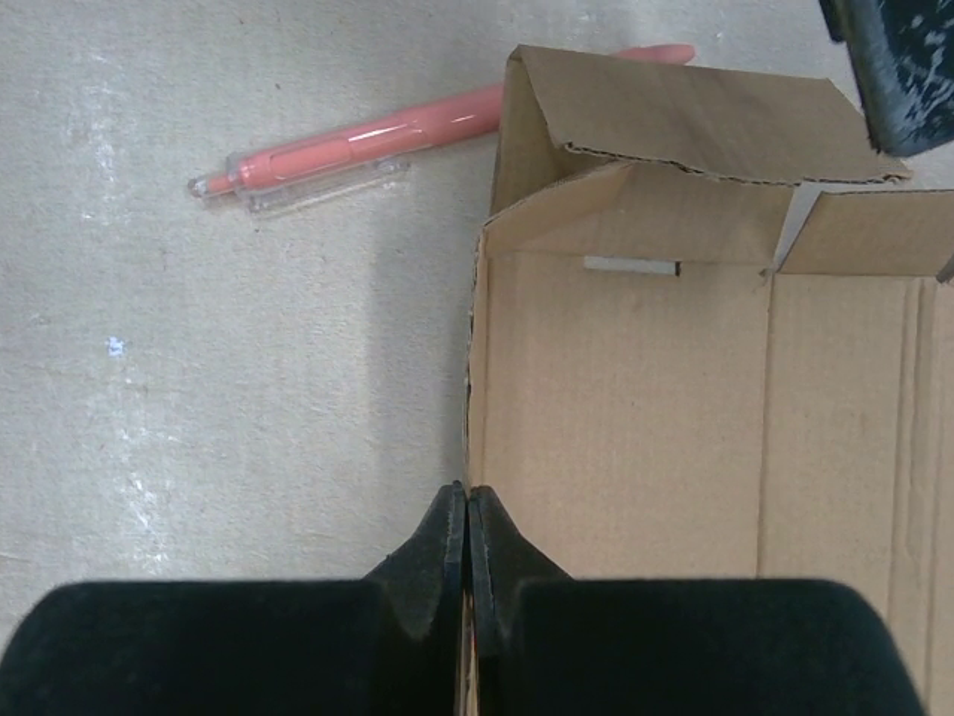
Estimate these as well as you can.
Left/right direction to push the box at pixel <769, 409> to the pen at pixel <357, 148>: left.
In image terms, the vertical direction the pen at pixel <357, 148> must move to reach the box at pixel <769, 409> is down.
